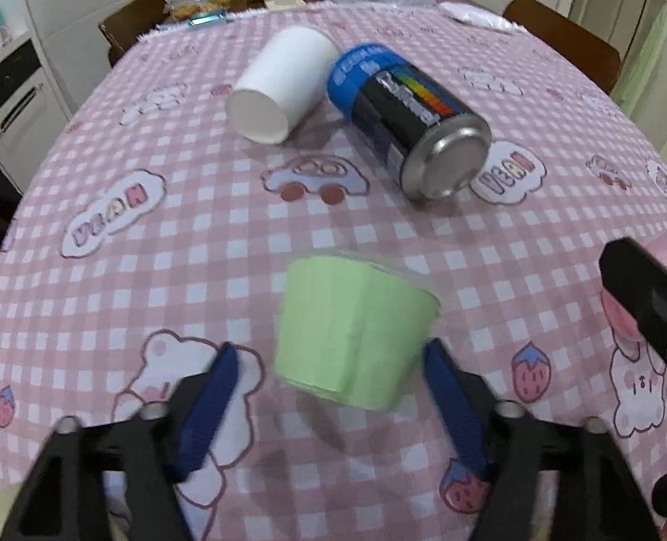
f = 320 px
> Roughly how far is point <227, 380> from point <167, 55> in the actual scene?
46.9 cm.
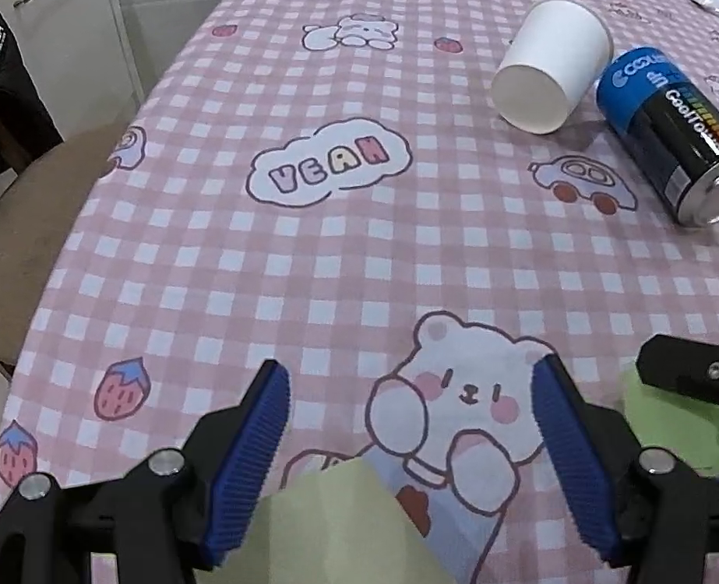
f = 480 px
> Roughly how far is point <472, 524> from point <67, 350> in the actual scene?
19.2 cm.
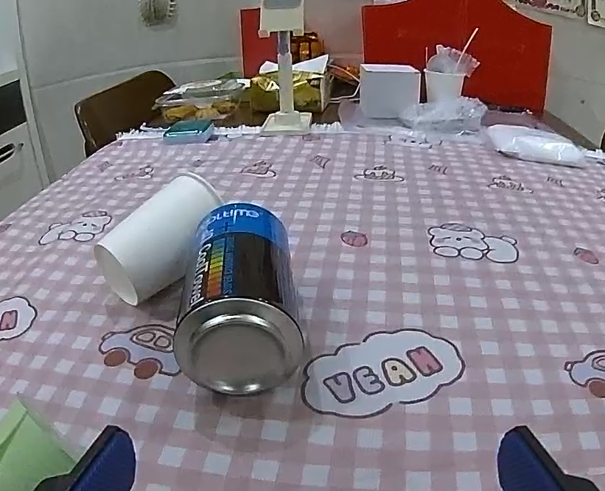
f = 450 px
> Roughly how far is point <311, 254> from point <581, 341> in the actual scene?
21.1 cm.
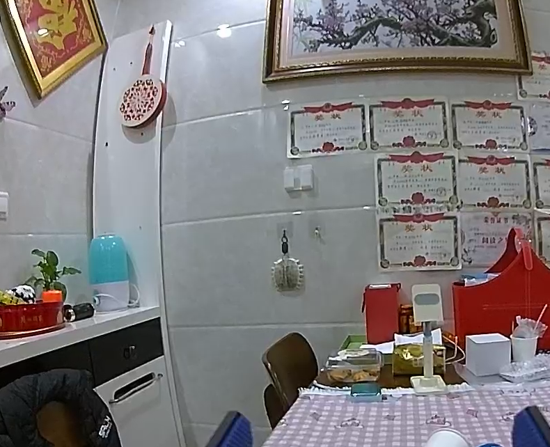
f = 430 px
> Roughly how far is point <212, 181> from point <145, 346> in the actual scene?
64.3 cm.
